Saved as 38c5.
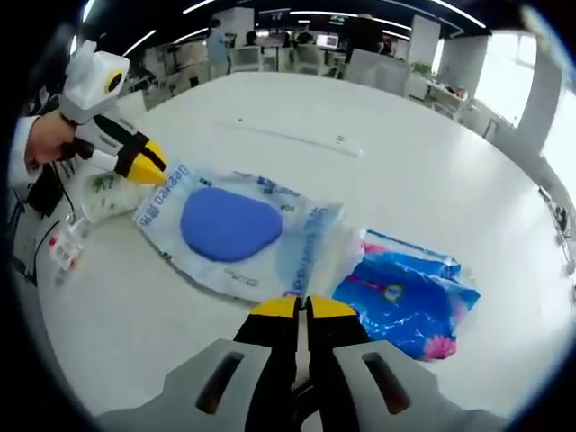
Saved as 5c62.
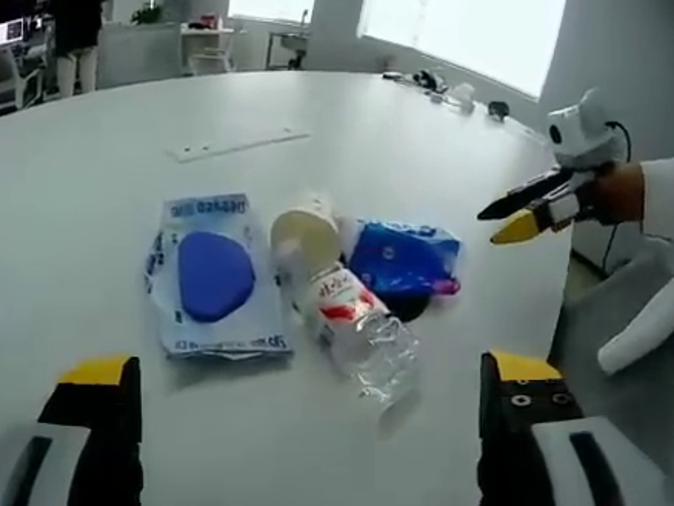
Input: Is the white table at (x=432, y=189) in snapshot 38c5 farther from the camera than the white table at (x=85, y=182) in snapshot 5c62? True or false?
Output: false
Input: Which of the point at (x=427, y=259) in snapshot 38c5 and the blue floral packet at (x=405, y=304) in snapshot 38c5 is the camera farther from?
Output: the point at (x=427, y=259) in snapshot 38c5
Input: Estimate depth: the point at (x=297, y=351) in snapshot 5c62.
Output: 0.27 m
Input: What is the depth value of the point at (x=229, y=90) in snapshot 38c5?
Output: 0.52 m
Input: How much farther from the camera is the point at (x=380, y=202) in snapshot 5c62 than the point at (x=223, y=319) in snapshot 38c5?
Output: 0.37 m
